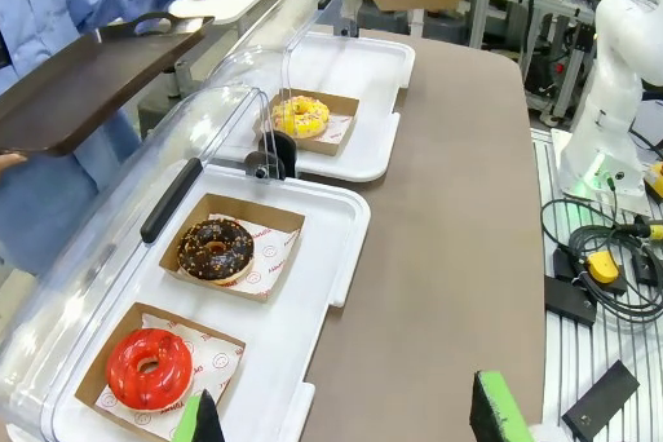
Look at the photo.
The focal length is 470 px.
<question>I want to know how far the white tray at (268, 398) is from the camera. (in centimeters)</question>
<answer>45.6 cm</answer>
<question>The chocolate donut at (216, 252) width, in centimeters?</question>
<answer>9.0 cm</answer>
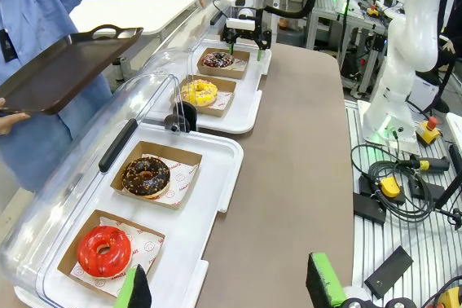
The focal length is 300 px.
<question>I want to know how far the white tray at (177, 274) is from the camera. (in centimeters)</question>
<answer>45.2 cm</answer>
